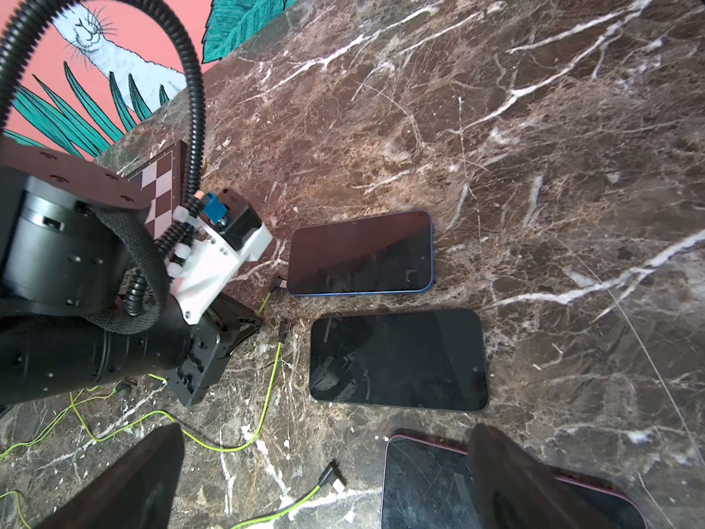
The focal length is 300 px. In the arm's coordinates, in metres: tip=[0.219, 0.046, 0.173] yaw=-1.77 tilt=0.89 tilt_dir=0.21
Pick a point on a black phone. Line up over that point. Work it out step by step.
Black phone: at (428, 482)
Going straight down, the gripper lands at: (415, 407)
Error right in the picture ~ 0.004 m
Error up in the picture ~ -0.047 m
Picture right, in the arm's axes = (cos(yaw), sin(yaw)) = (cos(-1.77), sin(-1.77)) = (-0.198, -0.980)
Picture up, in the arm's axes = (-sin(yaw), cos(yaw)) = (0.980, -0.198)
Move = error right * picture right + error up * picture up = 0.004 * (-0.198, -0.980) + (-0.047) * (0.980, -0.198) = (-0.047, 0.005) m
New position = tip + move = (0.219, 0.046) + (-0.047, 0.005) = (0.172, 0.051) m
Distance to move = sqrt((-0.047)**2 + 0.005**2) = 0.047 m
Lined up before the move (within 0.02 m)? 0.047 >= 0.02, so no
